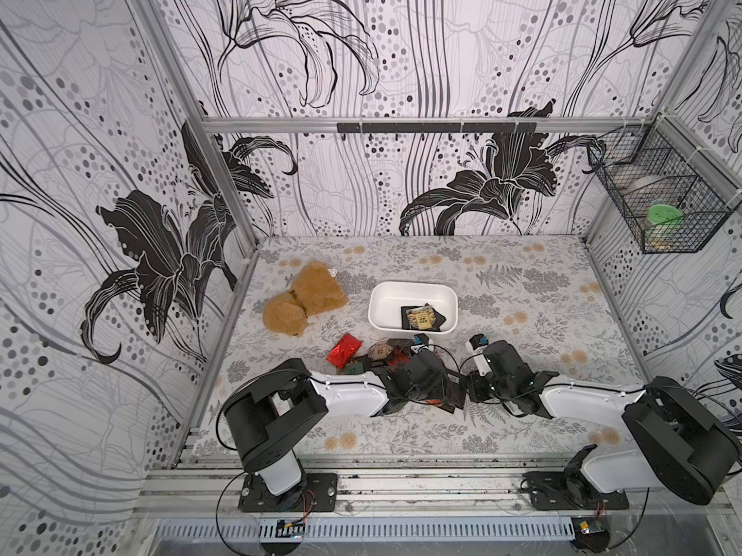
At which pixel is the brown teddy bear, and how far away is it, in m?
(317, 289), 0.971 m
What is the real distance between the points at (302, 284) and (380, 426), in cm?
42.0
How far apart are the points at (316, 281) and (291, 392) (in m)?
0.49
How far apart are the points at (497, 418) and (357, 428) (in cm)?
33.7
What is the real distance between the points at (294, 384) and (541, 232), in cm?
103.9
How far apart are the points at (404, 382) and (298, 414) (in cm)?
28.0
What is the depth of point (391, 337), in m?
0.99
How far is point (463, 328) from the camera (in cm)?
101.1
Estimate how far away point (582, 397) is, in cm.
56.0
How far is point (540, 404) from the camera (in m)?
0.64
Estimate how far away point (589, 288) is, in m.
1.10
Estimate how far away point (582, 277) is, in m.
1.14
